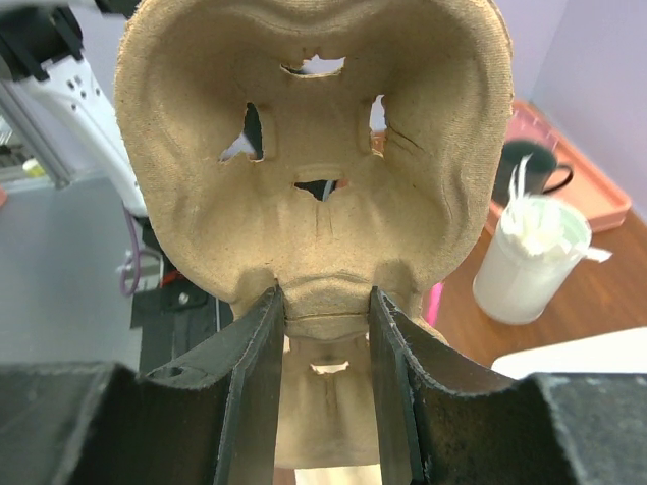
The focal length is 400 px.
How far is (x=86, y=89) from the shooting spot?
0.460 metres

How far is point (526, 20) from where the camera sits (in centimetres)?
78.2

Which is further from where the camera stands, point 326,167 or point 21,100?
point 21,100

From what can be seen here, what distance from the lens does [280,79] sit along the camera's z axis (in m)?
0.133

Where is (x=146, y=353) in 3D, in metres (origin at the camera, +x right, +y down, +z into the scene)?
(-0.255, 0.159, 0.575)

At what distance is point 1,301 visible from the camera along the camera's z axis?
64.3 cm

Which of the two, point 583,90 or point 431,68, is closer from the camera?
point 431,68

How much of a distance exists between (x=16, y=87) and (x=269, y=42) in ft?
2.671

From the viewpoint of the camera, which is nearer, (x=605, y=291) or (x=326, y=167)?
(x=326, y=167)

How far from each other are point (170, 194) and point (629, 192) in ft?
2.748

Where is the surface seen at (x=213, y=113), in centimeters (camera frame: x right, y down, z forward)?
(-3.4, -4.0, 12.6)

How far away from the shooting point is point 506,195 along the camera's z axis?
2.180ft

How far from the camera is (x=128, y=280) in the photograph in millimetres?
655

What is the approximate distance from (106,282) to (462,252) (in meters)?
0.663

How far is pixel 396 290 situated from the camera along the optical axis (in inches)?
5.69

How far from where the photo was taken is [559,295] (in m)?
0.596

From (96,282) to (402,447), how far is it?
695mm

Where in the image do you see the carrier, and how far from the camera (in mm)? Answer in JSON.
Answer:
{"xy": [312, 130], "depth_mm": 146}
